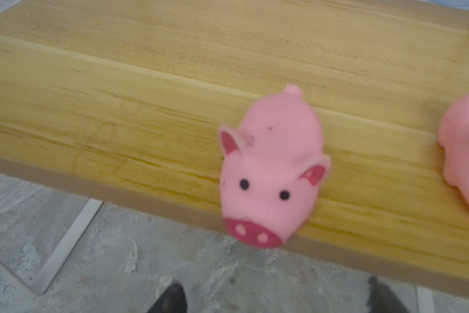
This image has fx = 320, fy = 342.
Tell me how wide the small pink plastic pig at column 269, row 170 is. The small pink plastic pig at column 269, row 170: about 3.1 centimeters.
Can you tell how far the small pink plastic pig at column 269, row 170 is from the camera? Around 8.7 centimeters.
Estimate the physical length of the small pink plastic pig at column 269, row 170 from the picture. That's around 4.6 centimeters.
